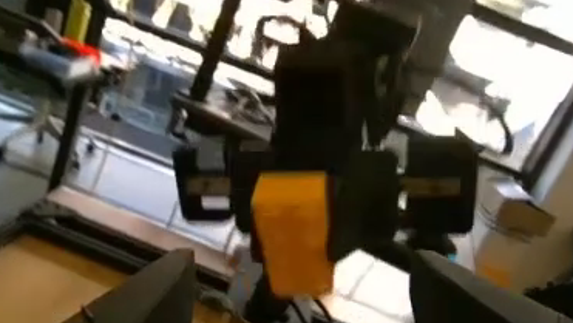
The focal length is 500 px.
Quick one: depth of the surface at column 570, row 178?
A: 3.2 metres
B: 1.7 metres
A
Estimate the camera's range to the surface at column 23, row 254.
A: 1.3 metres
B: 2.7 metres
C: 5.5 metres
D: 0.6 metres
D
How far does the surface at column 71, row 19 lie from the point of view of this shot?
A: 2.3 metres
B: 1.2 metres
A
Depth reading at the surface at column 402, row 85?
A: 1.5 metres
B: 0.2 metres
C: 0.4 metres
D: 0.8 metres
C
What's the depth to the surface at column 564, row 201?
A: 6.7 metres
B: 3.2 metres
B
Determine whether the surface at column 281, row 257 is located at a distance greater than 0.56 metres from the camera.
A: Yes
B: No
B
